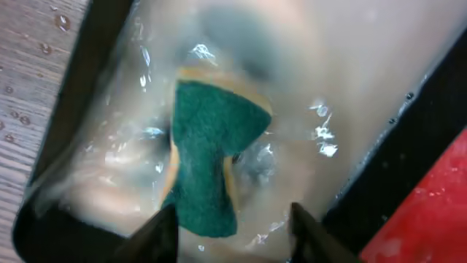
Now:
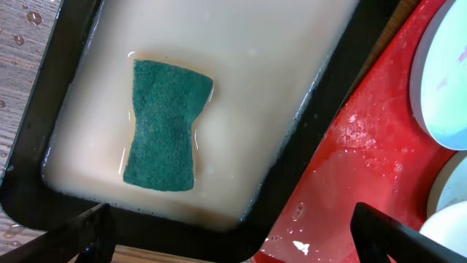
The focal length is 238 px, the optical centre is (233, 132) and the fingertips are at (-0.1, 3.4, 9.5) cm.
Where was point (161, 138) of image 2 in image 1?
[200, 177]
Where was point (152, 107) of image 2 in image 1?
[192, 138]
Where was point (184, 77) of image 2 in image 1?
[237, 107]
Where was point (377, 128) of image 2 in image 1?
out of view
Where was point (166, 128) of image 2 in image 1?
[205, 166]
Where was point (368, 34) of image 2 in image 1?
out of view
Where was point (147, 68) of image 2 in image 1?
[192, 93]
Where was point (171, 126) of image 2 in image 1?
[212, 163]
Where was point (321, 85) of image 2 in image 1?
[410, 114]
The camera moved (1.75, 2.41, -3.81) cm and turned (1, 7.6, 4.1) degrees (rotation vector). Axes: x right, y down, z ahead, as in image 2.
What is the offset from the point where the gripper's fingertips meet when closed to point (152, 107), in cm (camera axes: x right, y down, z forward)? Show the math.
In image 1: (192, 138)
Lens distortion: small
With the camera's turn undone = (192, 138) rotated by (-1, -7.6, -4.1) degrees = (159, 147)
Shift in y = 147 - 107 = 40 px
Pixels from centre = 147 - 132 = 15 px
Depth = (focal length × move down - pixels from centre × move ahead) / shift = (238 × 2.41 - 15 × (-3.81)) / 40 = (573.58 - (-57.15)) / 40 = 630.73 / 40 = 15.8 cm
Right of the camera = (x - centre x) × depth / focal length = (152 - 233) × 15.8 / 238 = -5.4 cm
Down from the camera = (y - centre y) × depth / focal length = (107 - 132) × 15.8 / 238 = -1.7 cm
Offset = (right, down, depth) - fingertips = (-5.4, -1.7, 15.8) - (-0.1, 3.4, 9.5) = (-5.3, -5.1, 6.3) cm
Between the fingers? no
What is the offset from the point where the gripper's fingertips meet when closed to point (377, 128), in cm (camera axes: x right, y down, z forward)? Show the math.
In image 1: out of view, so can't triangulate
Estimated depth ≈ 24.6 cm
Right of the camera ≈ 15.1 cm
Down from the camera ≈ -0.4 cm
Offset = (right, down, depth) - fingertips = (15.1, -0.4, 24.6) - (-0.1, 3.4, 9.5) = (15.2, -3.8, 15.1) cm
Between the fingers? no
